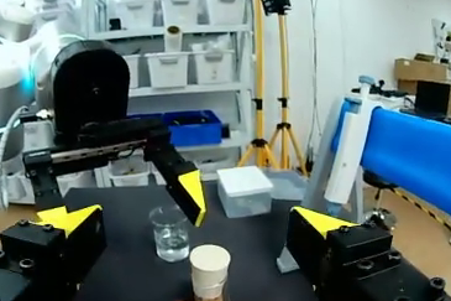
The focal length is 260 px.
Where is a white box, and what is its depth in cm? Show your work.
Position in the image: (166, 65)
Edges: (150, 69), (187, 69)
Apparent size = 187 - 150 = 37 px
Real size ≈ 24.8 cm
Distance = focal length * real size / apparent size = 260 * 24.8 / 37 = 174.3 cm
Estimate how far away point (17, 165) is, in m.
2.02
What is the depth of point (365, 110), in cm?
23.9
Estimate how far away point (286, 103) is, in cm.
196.0
